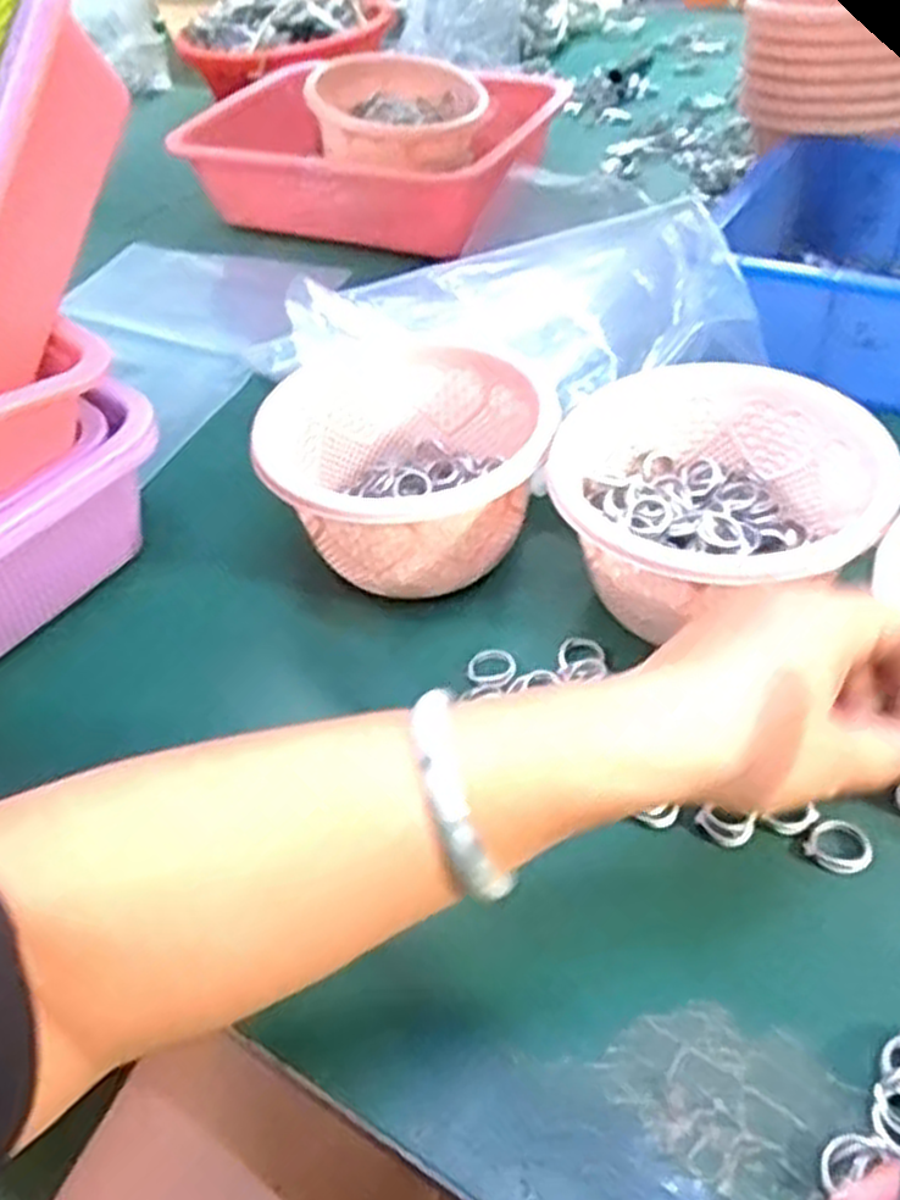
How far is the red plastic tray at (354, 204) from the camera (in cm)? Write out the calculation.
Edges: (164, 143), (534, 163)
Physical size ≈ 33.4 cm
Size in pixels = sqrt((534 - 164)^2 + (163 - 143)^2) = 371 px
Focal length ≈ 950 px
Depth = focal length * physical size / size in pixels = 950 * 33.4 / 371 = 85.5 cm
